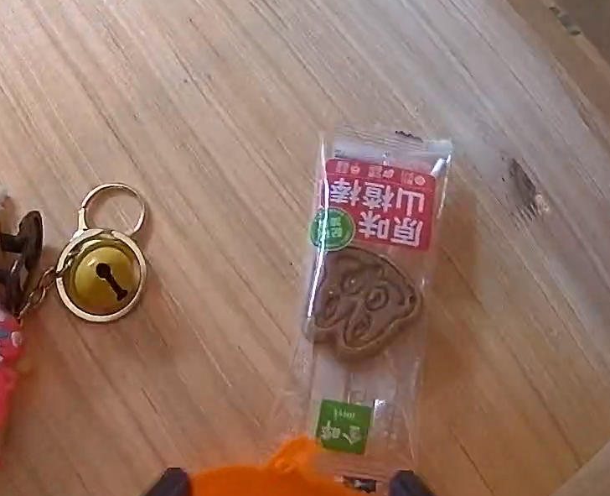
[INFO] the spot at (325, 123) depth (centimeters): 21.5
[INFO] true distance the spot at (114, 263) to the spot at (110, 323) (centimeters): 2.0
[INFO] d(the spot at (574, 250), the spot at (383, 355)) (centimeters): 7.8
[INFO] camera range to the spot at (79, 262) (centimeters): 19.0
